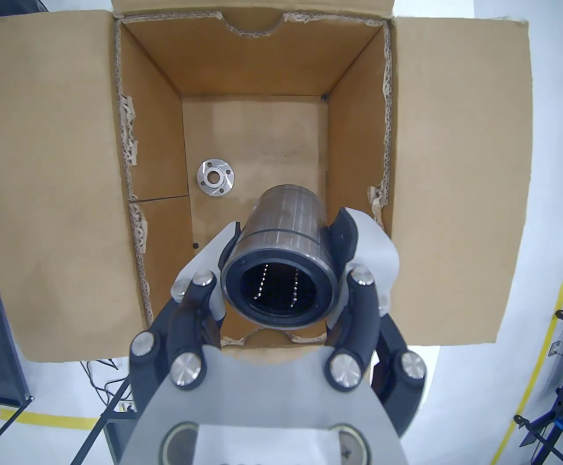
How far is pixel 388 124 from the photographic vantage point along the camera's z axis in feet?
0.579

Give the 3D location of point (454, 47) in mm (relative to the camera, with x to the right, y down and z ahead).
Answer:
(155, -148, 152)

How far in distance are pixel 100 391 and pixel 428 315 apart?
5.141ft

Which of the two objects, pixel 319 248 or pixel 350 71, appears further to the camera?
pixel 350 71

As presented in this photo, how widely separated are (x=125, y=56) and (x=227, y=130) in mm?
155

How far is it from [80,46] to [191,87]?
132 mm

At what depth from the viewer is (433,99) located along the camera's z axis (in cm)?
16.1

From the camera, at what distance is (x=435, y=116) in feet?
0.534

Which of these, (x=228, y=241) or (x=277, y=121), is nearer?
(x=228, y=241)

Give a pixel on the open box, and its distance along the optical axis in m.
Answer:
(150, 145), 0.214 m

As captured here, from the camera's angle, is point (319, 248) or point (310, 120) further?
point (310, 120)

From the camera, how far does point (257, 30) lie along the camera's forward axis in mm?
177

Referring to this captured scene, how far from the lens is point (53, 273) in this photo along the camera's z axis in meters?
0.173

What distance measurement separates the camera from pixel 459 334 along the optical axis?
196 millimetres

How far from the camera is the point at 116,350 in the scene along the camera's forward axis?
195 millimetres

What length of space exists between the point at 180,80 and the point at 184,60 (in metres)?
0.041

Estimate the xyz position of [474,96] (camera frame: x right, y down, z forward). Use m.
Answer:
(0.171, -0.108, 0.155)

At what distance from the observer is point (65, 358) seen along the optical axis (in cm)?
18.7
